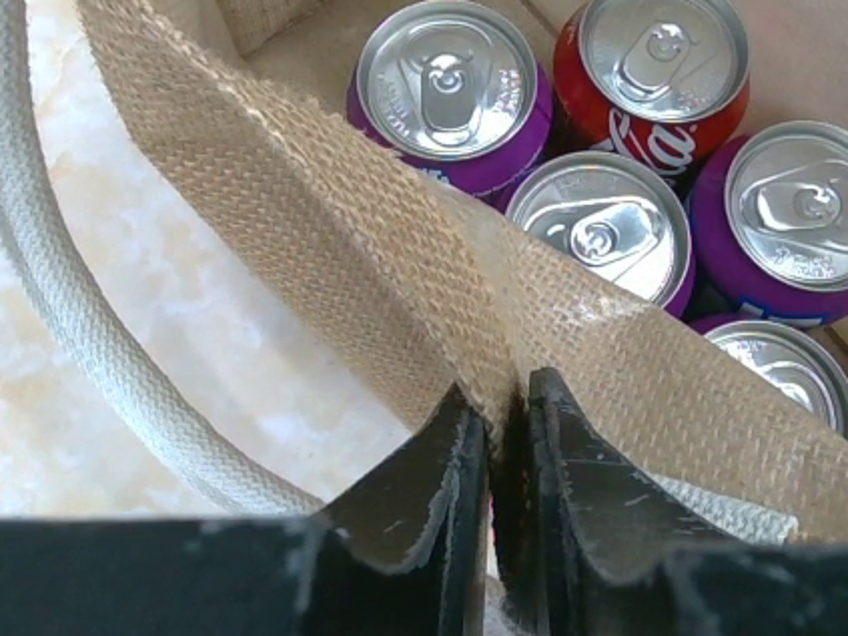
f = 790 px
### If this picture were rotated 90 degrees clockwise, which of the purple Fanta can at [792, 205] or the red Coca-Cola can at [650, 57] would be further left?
The purple Fanta can.

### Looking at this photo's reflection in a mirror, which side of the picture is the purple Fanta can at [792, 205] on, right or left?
Left.

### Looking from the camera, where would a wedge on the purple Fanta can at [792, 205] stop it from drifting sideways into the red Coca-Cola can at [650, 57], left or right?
Left.

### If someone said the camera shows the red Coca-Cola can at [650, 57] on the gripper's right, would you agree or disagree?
Agree.

